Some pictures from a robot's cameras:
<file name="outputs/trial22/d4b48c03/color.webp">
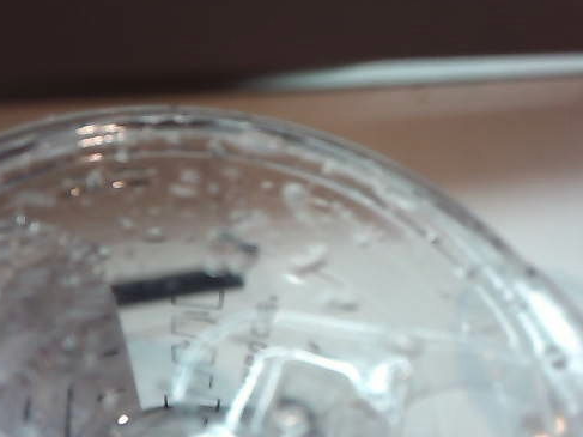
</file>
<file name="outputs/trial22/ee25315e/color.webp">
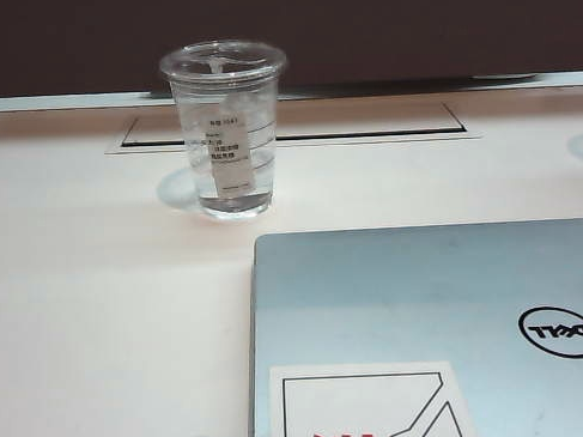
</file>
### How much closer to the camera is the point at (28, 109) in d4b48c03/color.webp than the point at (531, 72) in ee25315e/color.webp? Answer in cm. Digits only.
40.8

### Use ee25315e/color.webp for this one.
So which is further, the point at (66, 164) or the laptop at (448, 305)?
point at (66, 164)

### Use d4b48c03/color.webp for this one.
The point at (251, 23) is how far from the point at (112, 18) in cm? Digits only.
7.0

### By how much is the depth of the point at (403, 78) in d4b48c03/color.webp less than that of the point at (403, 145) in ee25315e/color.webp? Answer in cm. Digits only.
20.2

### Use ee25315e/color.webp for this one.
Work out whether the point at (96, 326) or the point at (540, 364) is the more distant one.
point at (96, 326)

